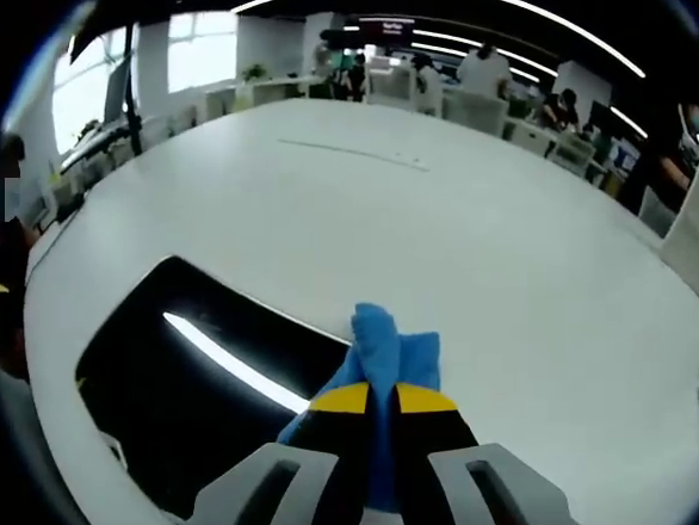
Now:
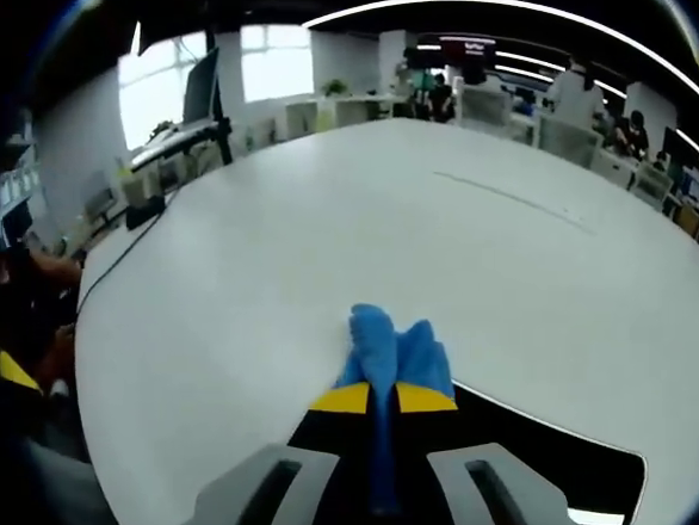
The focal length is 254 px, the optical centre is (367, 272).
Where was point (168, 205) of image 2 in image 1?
[86, 199]
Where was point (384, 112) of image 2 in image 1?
[301, 94]
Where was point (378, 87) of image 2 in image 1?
[300, 69]
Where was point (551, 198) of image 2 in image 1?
[393, 148]
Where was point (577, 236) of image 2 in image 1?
[398, 172]
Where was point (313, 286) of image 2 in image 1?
[154, 229]
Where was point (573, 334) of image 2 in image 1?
[329, 238]
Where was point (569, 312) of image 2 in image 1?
[336, 223]
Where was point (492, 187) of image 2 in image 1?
[327, 145]
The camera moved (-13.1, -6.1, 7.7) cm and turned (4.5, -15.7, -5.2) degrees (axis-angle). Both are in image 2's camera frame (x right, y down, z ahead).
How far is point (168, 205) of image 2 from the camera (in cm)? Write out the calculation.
Same point in image 1: (86, 199)
Lens distortion: too large to triangulate
Estimated depth ~ 35.8 cm
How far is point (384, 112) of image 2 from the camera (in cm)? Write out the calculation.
Same point in image 1: (301, 94)
Lens distortion: too large to triangulate
Estimated depth ~ 354.9 cm
